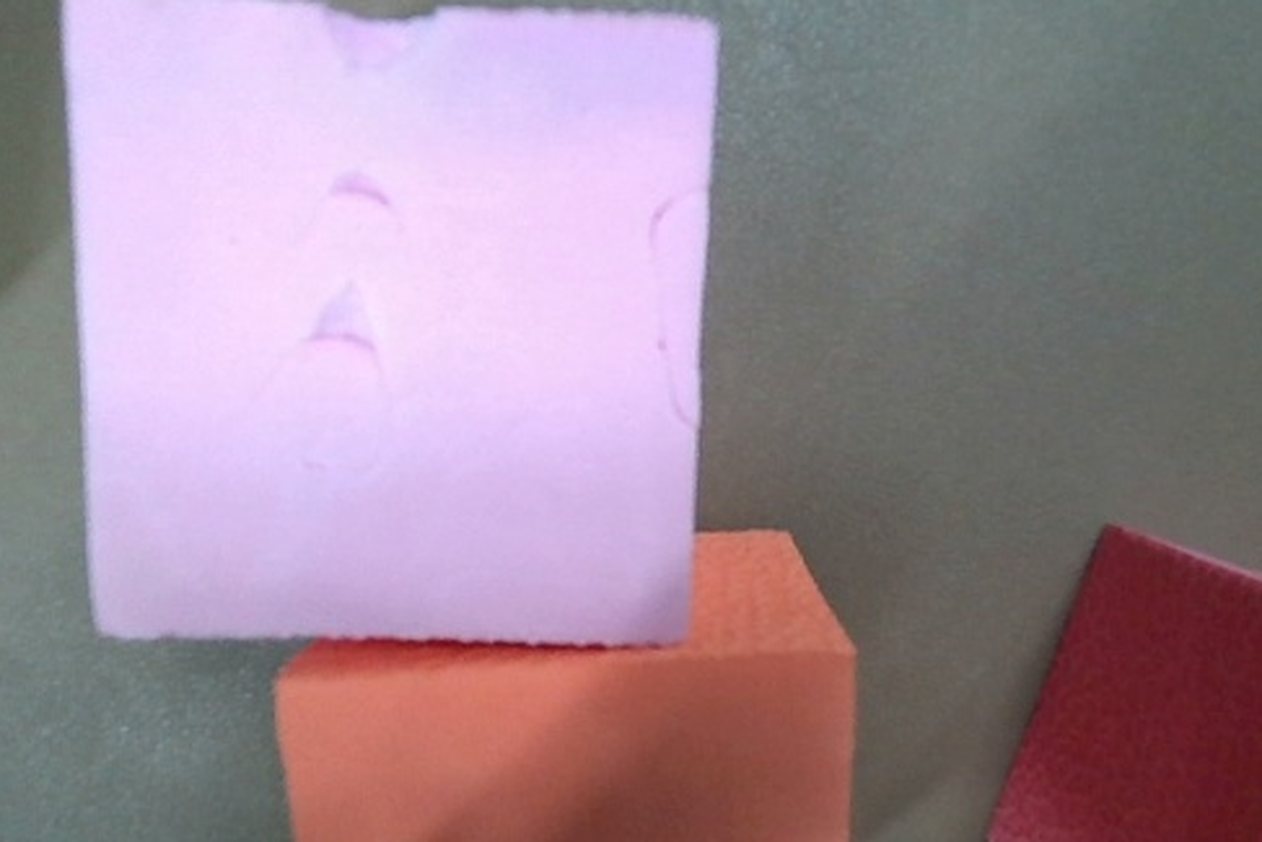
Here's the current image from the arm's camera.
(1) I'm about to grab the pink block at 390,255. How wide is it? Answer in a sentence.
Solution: The pink block at 390,255 is roughly 59 mm across.
